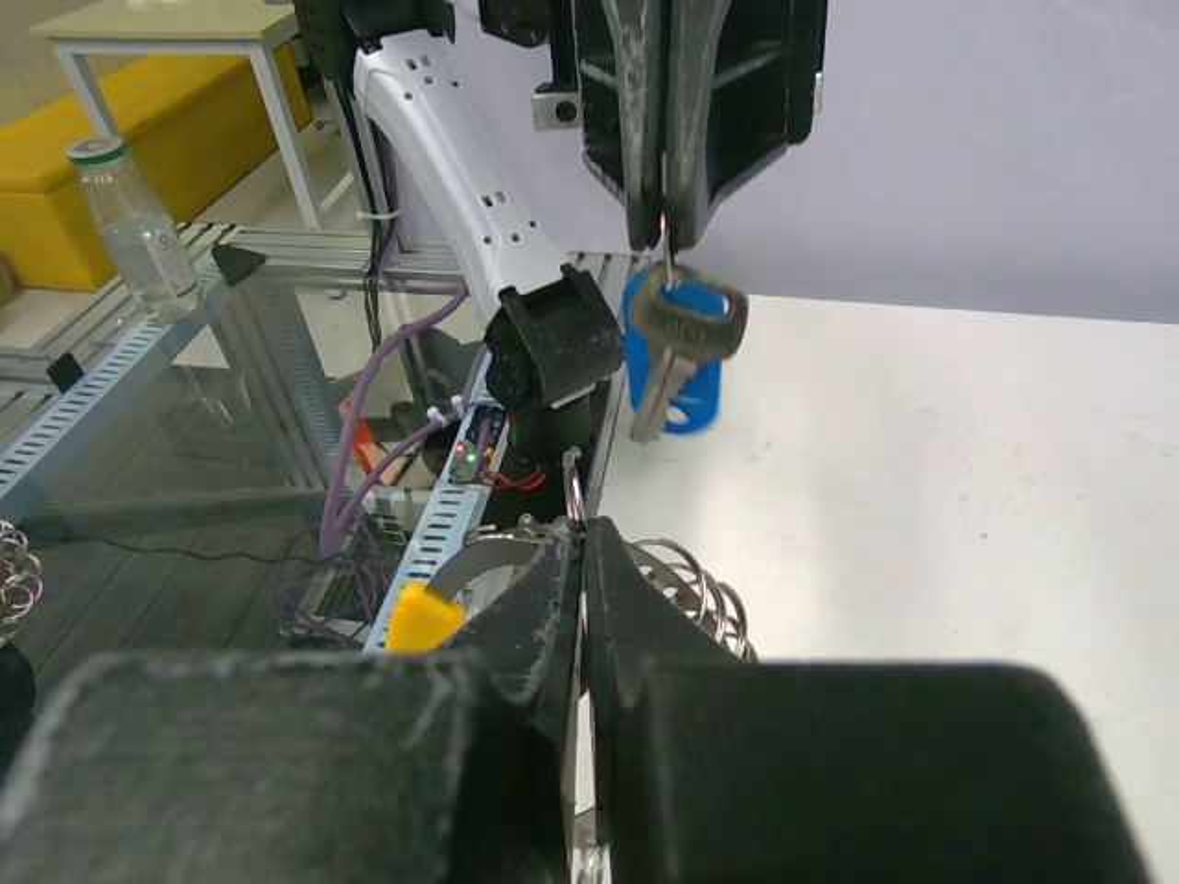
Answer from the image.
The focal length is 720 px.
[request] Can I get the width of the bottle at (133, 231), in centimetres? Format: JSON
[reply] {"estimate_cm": 6.1}
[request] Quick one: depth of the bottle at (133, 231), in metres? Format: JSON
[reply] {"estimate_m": 0.663}
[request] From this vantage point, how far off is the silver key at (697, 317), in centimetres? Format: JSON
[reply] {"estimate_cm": 14.2}
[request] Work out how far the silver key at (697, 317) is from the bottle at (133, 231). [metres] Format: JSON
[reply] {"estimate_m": 0.711}
